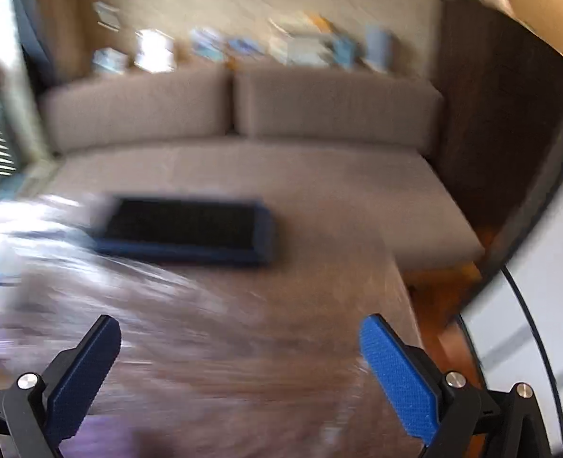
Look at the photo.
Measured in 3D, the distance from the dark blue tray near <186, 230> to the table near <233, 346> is 10 centimetres.
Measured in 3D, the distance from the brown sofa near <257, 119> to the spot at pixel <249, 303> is 112 centimetres.
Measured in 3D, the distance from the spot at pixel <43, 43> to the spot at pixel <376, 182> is 161 centimetres.
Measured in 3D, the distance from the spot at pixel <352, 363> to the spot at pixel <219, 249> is 13 centimetres.
